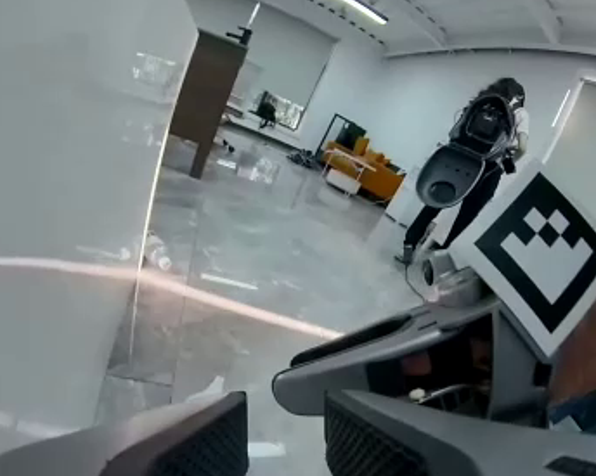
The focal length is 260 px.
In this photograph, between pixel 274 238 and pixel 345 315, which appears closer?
pixel 345 315

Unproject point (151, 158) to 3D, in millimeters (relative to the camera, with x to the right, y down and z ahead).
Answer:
(-249, -142, 410)

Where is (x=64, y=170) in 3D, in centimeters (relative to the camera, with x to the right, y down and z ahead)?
(-15.4, -4.9, 13.9)

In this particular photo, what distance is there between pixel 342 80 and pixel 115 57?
17.387 feet

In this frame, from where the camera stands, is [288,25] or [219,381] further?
[288,25]

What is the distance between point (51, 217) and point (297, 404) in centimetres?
19.6

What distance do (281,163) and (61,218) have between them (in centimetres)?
303.6

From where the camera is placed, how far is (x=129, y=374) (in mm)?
375

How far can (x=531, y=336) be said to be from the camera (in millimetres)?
85

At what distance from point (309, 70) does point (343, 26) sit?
105.7 cm

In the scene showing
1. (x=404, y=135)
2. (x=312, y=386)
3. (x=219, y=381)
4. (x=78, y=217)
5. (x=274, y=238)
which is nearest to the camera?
(x=312, y=386)

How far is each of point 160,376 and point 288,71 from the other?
203.74 inches

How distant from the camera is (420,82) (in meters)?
3.598

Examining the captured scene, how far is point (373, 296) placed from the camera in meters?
1.054

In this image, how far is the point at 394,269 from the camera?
1.505 metres

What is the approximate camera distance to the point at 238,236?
3.308 ft

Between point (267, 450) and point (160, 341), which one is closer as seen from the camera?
point (267, 450)

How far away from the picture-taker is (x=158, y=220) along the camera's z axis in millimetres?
853

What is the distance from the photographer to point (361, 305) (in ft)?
3.106

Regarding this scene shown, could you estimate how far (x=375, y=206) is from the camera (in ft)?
11.071

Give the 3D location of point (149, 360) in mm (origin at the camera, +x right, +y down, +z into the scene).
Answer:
(-281, 228, 419)

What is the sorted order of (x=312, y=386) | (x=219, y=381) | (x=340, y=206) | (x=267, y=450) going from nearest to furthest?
(x=312, y=386)
(x=267, y=450)
(x=219, y=381)
(x=340, y=206)

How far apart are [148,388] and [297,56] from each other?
5.300 metres
